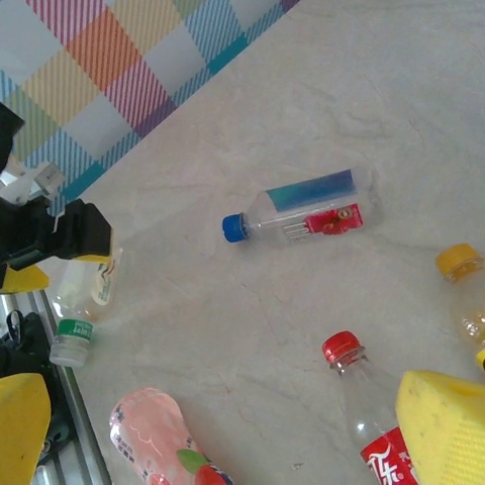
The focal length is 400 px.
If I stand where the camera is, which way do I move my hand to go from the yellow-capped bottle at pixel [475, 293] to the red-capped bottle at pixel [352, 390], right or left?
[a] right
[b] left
[b]
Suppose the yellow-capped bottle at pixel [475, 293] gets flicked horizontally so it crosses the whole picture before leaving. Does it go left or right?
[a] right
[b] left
[b]
